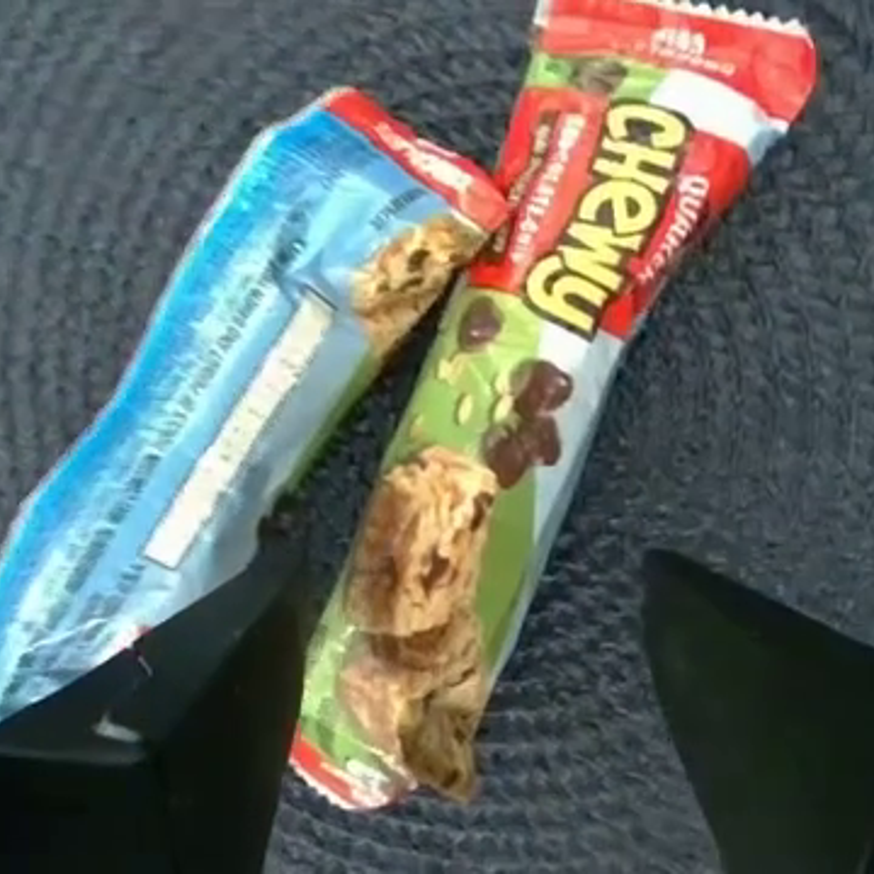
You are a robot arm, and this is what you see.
### Where does the wrapper near (x=666, y=93) sit, left or right, with respect to the gripper?
right

### As viewed from the wrist camera, by how much is the wrapper near (x=666, y=93) above or below the gripper's line, in inches? Leave out the unit. Use signs: + is up.
2.5

### How far forward must the end effector still travel before its fingertips draw level with the wrapper near (x=666, y=93), in inches? Leave out the unit.
0.8

